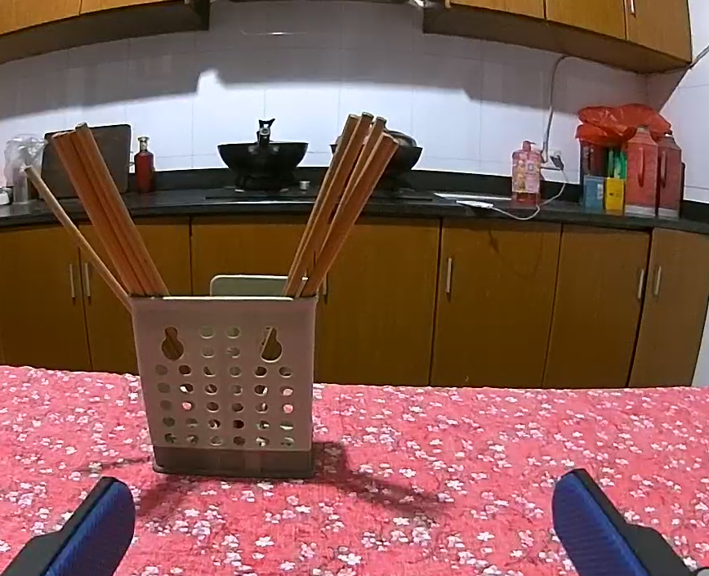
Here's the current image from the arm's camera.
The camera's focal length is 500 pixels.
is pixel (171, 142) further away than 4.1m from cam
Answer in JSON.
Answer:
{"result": false}
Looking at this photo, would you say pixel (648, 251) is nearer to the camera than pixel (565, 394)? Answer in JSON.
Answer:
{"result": false}
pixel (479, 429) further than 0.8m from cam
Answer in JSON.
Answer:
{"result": false}
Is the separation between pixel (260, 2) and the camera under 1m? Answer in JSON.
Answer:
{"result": false}
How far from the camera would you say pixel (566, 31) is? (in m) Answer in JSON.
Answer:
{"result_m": 1.68}
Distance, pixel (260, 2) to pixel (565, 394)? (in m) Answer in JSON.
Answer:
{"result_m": 1.96}
